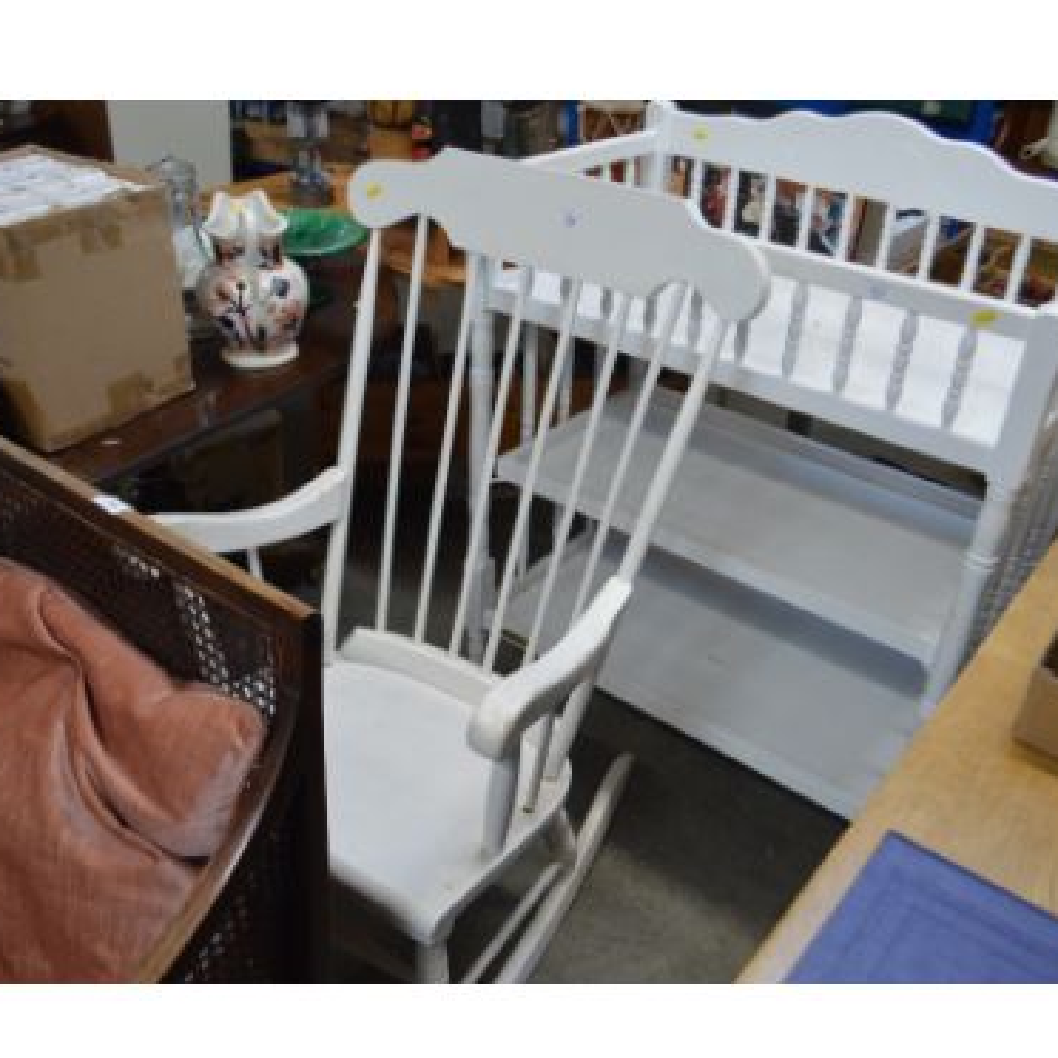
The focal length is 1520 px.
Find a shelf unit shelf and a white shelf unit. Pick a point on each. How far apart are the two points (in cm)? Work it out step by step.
Shelf unit shelf: at (780, 516), depth ≈ 227.2 cm
White shelf unit: at (871, 356), depth ≈ 208.5 cm
Offset across the image ≈ 23.5 cm
Depth offset = 227.2 − 208.5 = 18.7 cm
Total distance = √(offset across the image² + depth offset²) = √(23.5² + 18.7²) = 30.0 cm
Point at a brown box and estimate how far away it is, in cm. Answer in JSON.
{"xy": [49, 300], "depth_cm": 178.1}
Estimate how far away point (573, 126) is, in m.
2.659
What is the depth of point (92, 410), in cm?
189.0
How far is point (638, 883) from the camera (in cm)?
218.9
